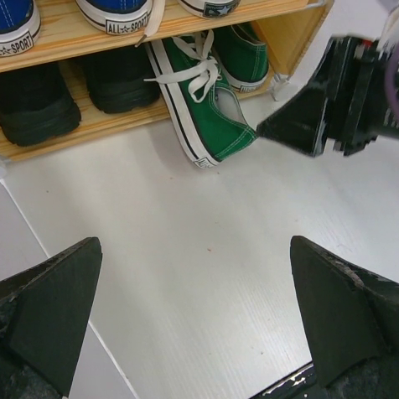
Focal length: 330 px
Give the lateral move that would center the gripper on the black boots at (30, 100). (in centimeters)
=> About 17 cm left.
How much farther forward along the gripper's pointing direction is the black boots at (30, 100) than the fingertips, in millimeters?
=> 223 mm ahead.
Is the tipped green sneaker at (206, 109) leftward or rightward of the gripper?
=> Right!
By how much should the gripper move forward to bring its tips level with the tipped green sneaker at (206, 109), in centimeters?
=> 23 cm along the approach axis.
